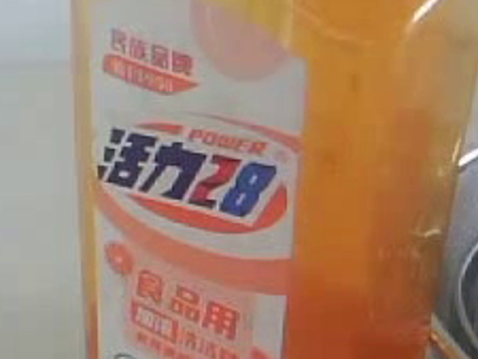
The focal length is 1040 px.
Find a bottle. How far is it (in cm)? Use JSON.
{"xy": [294, 213], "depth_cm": 24.3}
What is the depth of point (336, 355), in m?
0.272
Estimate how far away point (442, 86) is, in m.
0.243
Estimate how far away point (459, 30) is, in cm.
23.8
